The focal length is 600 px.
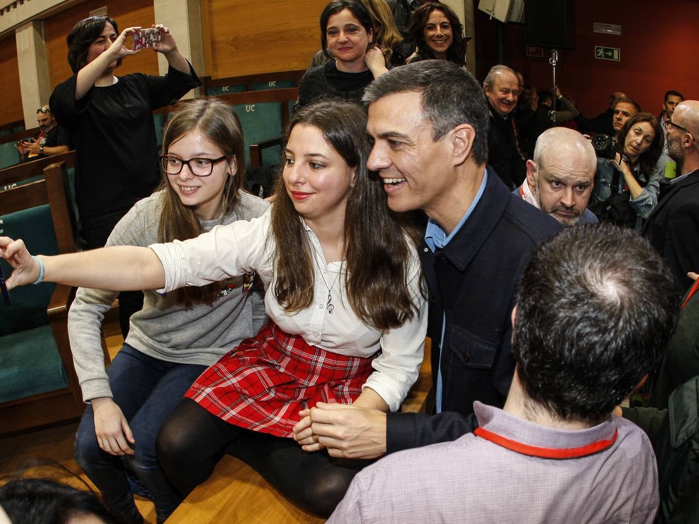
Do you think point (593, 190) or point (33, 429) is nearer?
point (33, 429)

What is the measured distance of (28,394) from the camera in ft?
6.68

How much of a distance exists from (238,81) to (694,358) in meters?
4.08

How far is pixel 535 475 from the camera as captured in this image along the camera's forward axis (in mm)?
823

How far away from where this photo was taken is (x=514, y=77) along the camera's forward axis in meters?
3.41

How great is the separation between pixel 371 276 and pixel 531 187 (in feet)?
4.18

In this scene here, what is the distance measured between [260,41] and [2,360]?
458 centimetres

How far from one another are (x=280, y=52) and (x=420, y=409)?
186 inches

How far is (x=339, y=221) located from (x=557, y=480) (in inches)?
36.7

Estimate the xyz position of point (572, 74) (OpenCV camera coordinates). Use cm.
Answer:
(285, -240, 772)

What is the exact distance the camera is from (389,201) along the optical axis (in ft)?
4.90

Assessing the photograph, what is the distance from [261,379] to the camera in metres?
1.62

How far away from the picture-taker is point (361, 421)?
128 centimetres

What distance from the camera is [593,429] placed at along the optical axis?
840 mm

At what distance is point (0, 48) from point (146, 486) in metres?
9.23

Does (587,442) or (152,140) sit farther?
(152,140)

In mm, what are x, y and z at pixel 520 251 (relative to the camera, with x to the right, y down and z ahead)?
(383, -23, 1349)

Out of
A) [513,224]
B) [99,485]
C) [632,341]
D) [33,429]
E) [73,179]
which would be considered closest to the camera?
[632,341]

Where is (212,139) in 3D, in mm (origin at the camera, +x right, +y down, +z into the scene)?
(-415, -373, 1801)

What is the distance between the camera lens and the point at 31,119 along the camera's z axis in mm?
8009

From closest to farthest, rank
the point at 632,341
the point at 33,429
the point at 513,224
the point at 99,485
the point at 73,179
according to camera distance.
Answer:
1. the point at 632,341
2. the point at 513,224
3. the point at 99,485
4. the point at 33,429
5. the point at 73,179

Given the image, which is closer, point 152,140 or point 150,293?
point 150,293

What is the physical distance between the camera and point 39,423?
2093 millimetres
